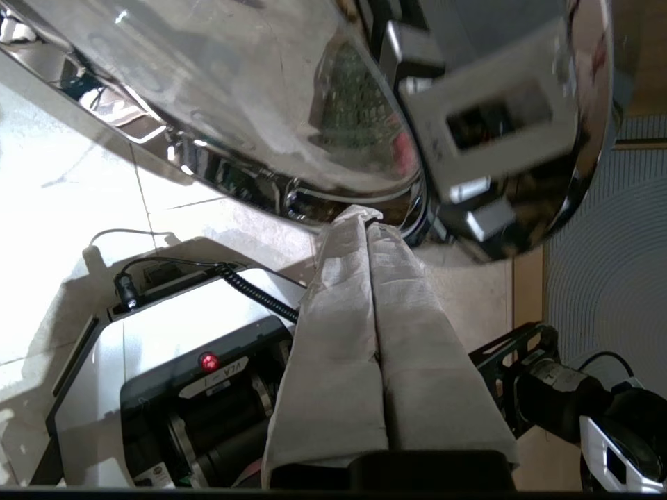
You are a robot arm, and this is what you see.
Operator: Verify: the spot at pixel <69, 328> has smaller depth from the camera than the spot at pixel <211, 376>. Return a boolean.
Robot: false
Operator: Please report the distance between the lens and the spot at pixel <46, 231>. [cm] Leave out the unit.
Robot: 80.1
Operator: Find the depth of the spot at pixel <130, 185>. [cm] Leave out the unit.
Robot: 86.8
Operator: Depth to the spot at pixel <52, 140>, please. [cm] Leave out the unit.
Robot: 79.0
Operator: Distance of the spot at pixel <126, 238> from the lens in cm? Leave out the unit.
Robot: 87.4
Operator: What depth does the camera see the spot at pixel <164, 176> at in cm? Leave out the unit.
Robot: 89.8
